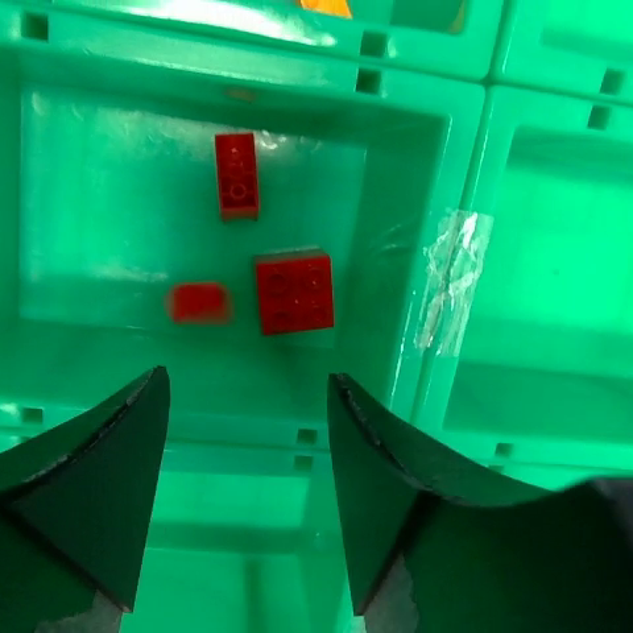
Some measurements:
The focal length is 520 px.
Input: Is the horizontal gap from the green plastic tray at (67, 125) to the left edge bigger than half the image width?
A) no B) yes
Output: A
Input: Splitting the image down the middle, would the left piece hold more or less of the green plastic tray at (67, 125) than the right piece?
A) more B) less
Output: A
